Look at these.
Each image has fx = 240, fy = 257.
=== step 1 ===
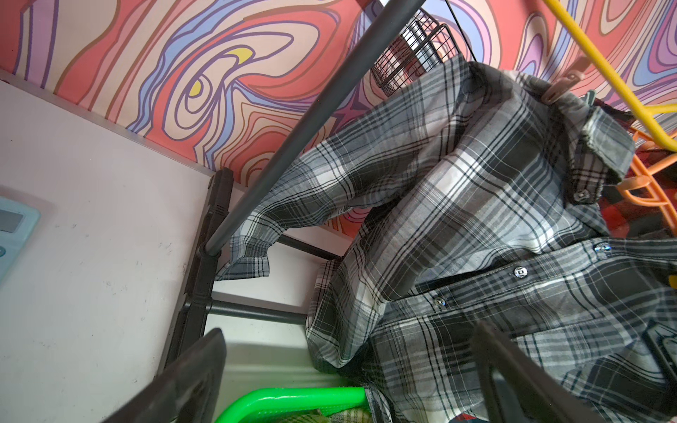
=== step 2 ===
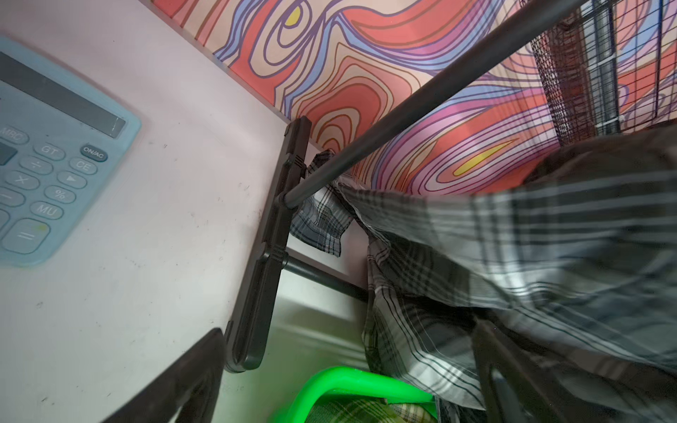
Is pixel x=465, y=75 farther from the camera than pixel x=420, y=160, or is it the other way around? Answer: pixel x=420, y=160
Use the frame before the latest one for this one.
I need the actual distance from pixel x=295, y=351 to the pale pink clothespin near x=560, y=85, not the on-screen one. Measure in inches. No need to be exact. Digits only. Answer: 20
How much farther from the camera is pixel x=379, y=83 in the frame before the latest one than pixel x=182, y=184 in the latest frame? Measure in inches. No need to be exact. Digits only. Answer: 8
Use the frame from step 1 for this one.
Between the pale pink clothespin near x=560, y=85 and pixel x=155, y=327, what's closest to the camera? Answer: pale pink clothespin near x=560, y=85
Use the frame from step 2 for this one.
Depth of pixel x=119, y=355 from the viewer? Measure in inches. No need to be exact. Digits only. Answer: 8
